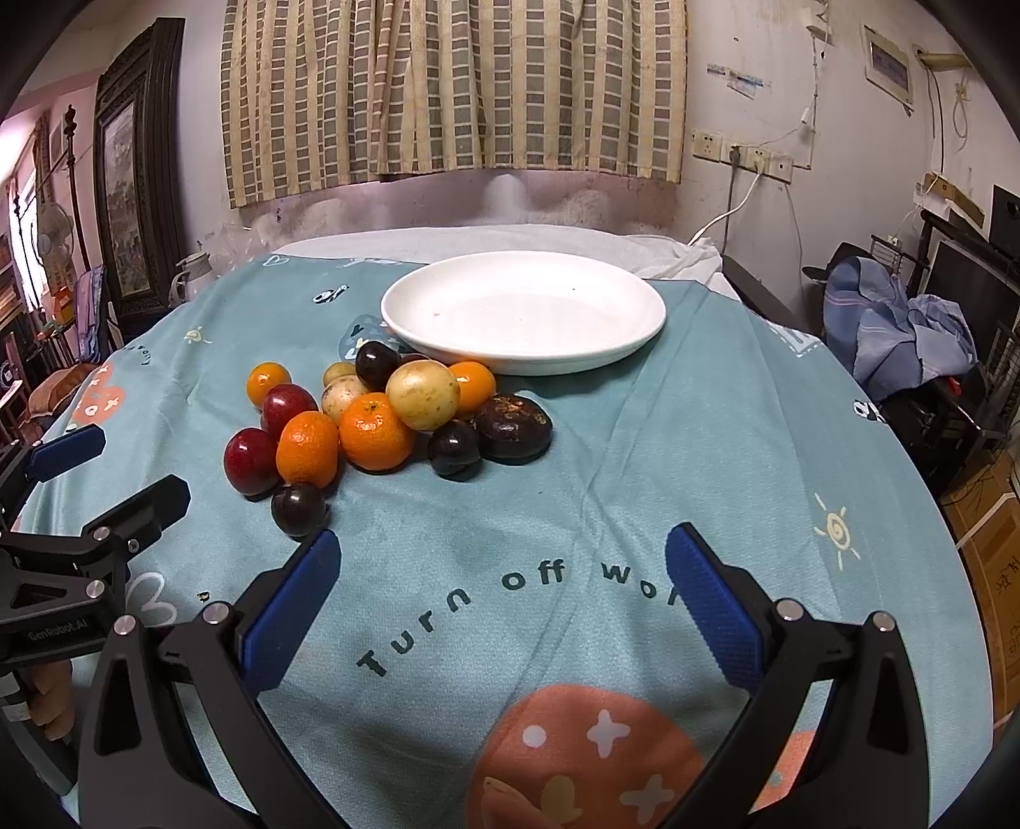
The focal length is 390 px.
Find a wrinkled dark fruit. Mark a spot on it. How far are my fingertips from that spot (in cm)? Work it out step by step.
Where the fingertips would meet: at (508, 524), depth ≈ 12.9 cm
Wrinkled dark fruit: at (514, 426), depth ≈ 22.0 cm
Forward = object depth − fingertip depth = 22.0 − 12.9 = 9.1 cm
Right of the fingertips ≈ 0.4 cm
Down from the fingertips ≈ -3.1 cm
Straight-line distance = √(forward² + right² + down²) = √(9.1² + 0.4² + (-3.1)²) = 9.6 cm
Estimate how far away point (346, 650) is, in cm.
13.1
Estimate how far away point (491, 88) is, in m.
0.800
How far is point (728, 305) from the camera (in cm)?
36.0
